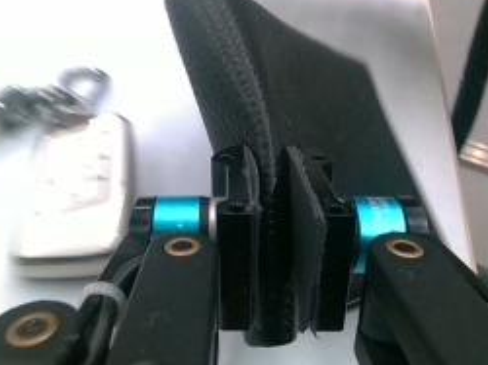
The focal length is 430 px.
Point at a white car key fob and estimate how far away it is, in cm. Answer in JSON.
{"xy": [67, 235], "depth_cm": 13.8}
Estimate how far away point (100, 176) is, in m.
0.152
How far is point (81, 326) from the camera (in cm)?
5.8
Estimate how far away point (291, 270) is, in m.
0.098
